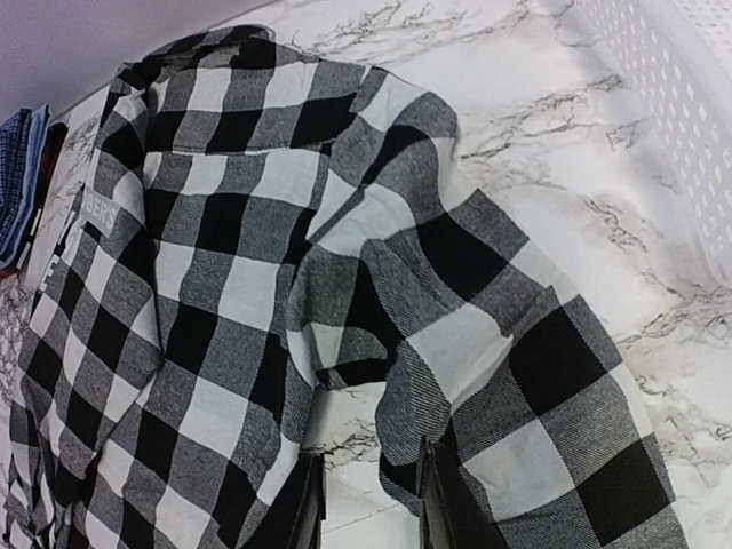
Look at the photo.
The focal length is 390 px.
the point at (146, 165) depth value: 29.5 centimetres
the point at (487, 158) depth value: 20.6 centimetres
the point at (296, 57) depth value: 27.3 centimetres
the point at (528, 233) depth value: 18.8 centimetres
